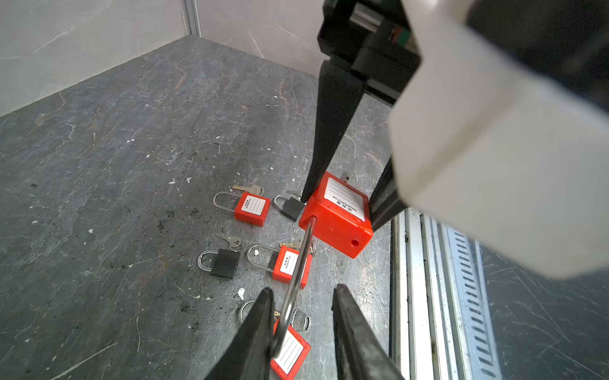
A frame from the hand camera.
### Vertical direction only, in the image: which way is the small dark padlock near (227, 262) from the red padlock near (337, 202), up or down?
Down

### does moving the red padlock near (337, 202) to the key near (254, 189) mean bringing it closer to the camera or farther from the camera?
Farther

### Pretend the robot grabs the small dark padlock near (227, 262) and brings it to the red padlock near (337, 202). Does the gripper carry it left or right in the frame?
Right

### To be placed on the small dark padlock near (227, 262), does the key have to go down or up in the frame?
Down

